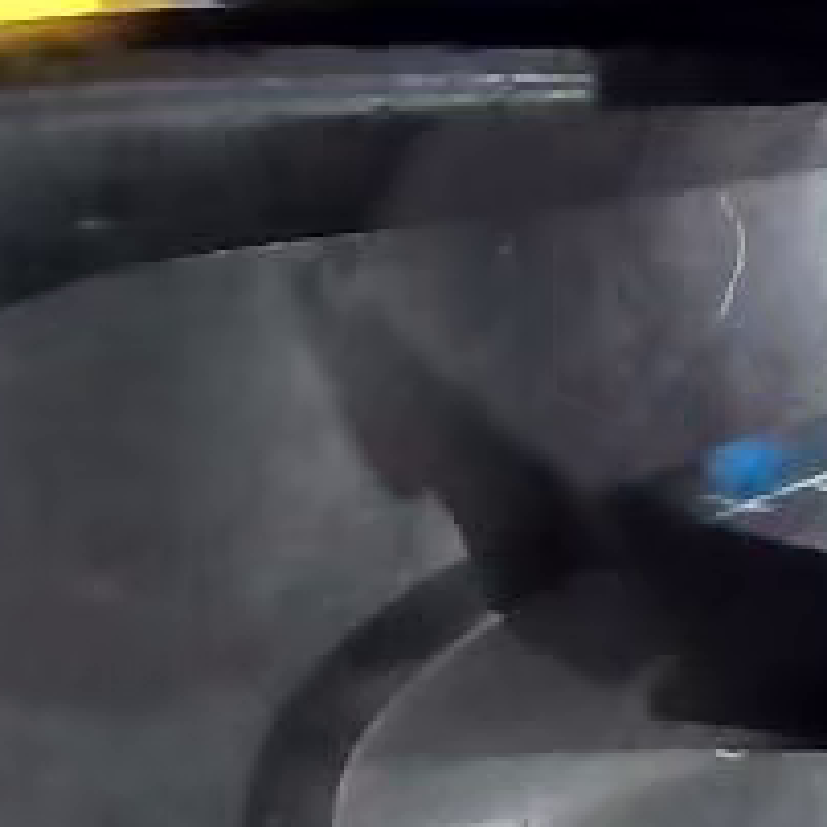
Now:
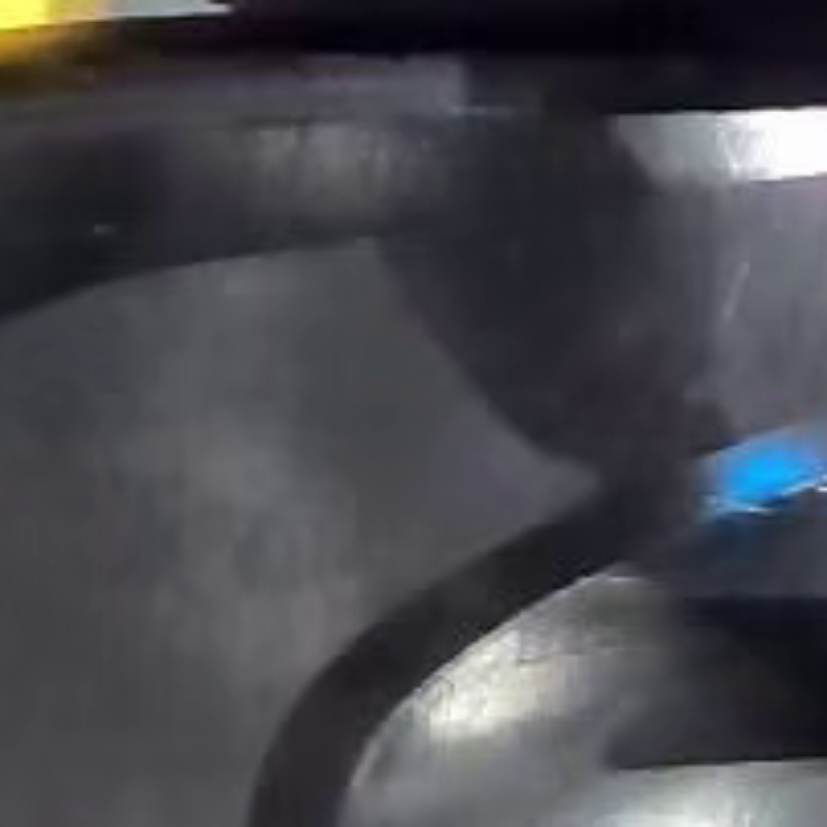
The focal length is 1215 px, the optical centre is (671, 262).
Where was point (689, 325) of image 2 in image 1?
moved
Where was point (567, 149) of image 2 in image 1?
moved
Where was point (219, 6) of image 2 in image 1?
on the gripper
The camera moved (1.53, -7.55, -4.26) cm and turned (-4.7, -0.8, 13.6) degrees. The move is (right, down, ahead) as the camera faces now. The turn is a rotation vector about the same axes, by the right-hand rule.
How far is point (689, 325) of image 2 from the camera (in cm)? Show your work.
Same point in image 1: it moved, so can't triangulate
Estimated depth ~ 9.5 cm
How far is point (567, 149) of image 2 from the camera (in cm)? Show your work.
Same point in image 1: it moved, so can't triangulate
Estimated depth ~ 8.6 cm
